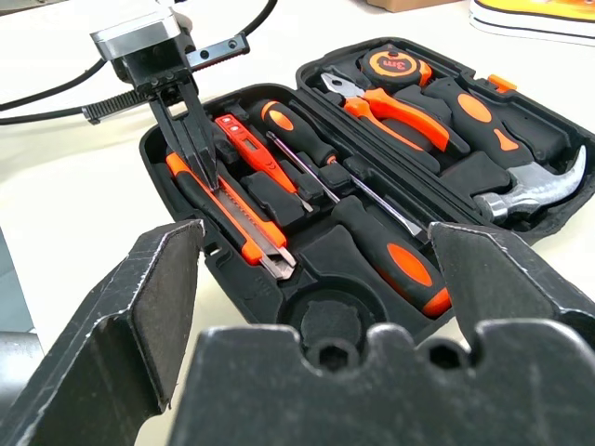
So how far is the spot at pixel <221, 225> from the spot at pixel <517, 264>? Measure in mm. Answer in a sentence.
A straight line from the spot at pixel <221, 225> to the spot at pixel <517, 264> would be 190 mm long.
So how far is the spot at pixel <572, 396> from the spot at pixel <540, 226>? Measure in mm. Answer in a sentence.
A straight line from the spot at pixel <572, 396> to the spot at pixel <540, 226> would be 218 mm long.
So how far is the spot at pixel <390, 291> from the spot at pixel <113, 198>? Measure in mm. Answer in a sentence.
A straight line from the spot at pixel <390, 291> to the spot at pixel <113, 198> would be 215 mm long.
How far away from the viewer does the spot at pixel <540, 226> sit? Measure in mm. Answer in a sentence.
The photo places the spot at pixel <540, 226> at a depth of 224 mm.
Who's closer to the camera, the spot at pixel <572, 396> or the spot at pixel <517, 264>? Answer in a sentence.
Checking the spot at pixel <572, 396> against the spot at pixel <517, 264>, the one with less depth is the spot at pixel <572, 396>.
